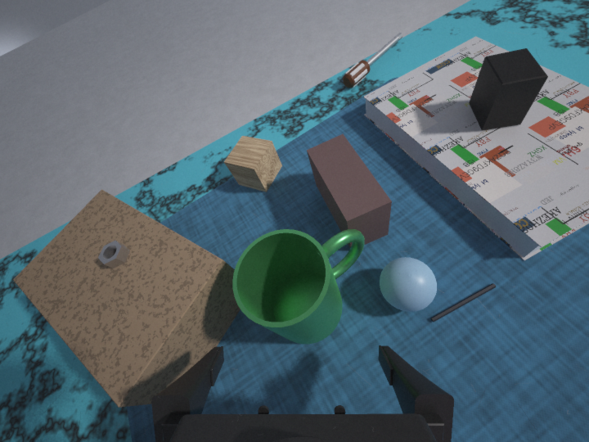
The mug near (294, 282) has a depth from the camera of 0.262 meters.
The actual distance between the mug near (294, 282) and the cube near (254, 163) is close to 0.137 meters.
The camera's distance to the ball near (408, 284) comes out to 0.201 meters.
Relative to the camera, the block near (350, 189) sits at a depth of 0.235 meters.
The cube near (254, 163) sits 0.301 meters from the camera.
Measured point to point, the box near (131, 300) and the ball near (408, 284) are 0.214 meters apart.
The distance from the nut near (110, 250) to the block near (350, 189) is 0.217 meters.
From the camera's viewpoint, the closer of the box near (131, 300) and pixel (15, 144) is the box near (131, 300).
